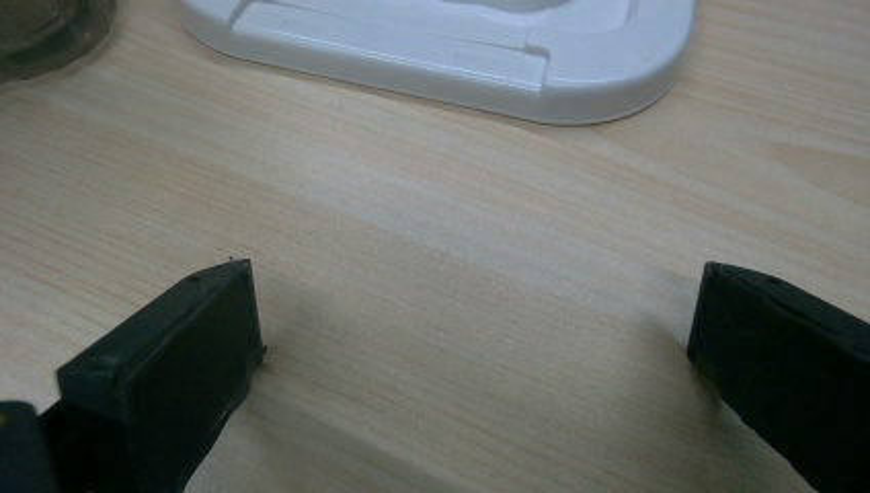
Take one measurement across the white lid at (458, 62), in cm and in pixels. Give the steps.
Actual size ≈ 12.0 cm
Edges: (263, 62), (678, 62)
Size in pixels = 678 − 263 = 415 px
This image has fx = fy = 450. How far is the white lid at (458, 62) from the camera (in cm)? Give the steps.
Distance from the camera = focal length × actual size / size in pixels = 450 × 12.0 / 415 = 13.0 cm
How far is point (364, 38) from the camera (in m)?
0.128
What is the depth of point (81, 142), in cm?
12.4
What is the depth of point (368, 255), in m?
0.108
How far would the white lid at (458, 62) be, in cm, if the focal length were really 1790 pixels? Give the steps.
Distance from the camera = focal length × actual size / size in pixels = 1790 × 12.0 / 415 = 51.8 cm
